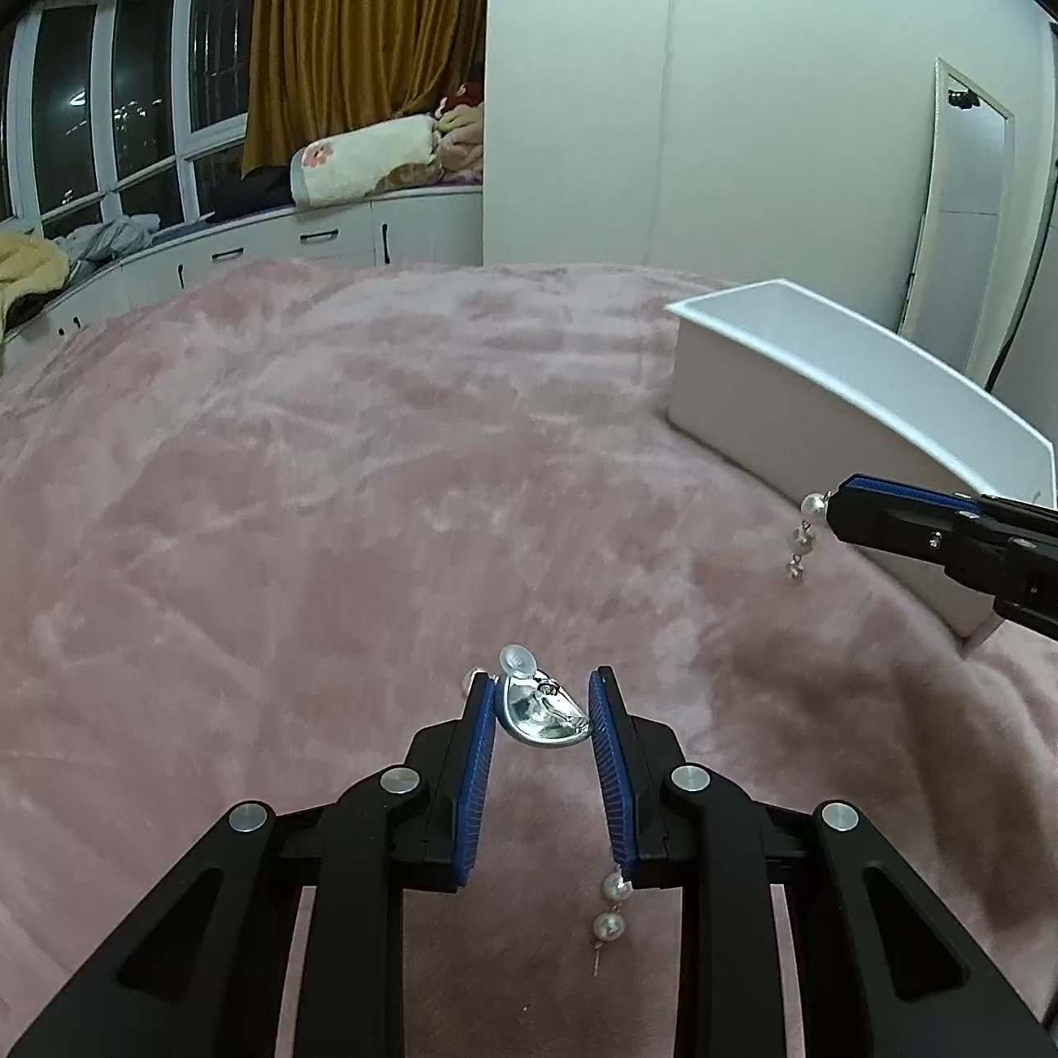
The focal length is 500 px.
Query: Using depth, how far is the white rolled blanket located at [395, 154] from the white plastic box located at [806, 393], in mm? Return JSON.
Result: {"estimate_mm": 1399}
